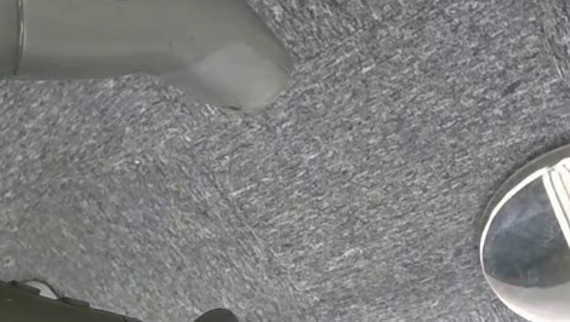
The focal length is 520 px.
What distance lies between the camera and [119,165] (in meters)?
0.801

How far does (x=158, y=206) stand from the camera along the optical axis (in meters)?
0.824

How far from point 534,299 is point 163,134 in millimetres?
586

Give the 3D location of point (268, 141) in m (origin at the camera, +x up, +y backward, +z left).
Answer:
(0.026, -0.732, 0.022)

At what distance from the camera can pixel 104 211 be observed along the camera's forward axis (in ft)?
2.784

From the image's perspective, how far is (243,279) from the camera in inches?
33.87

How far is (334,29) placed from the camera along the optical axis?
648mm

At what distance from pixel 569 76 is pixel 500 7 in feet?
0.388

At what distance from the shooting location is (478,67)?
2.078ft

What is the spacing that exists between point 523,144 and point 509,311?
289mm

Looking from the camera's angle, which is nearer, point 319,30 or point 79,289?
point 319,30

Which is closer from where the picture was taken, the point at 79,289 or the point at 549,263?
the point at 549,263

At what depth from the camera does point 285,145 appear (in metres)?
0.731

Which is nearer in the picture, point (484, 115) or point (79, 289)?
point (484, 115)

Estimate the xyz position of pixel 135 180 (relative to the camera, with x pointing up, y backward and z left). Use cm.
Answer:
(-3.2, -81.0, 23.1)

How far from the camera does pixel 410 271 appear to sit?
2.585 feet

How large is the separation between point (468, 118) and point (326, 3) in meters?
0.226

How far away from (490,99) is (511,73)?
0.038 meters

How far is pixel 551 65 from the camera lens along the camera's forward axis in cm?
61.6

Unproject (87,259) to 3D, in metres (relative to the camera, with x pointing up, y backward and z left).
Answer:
(-0.175, -0.908, 0.346)

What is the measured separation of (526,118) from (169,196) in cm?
51.6
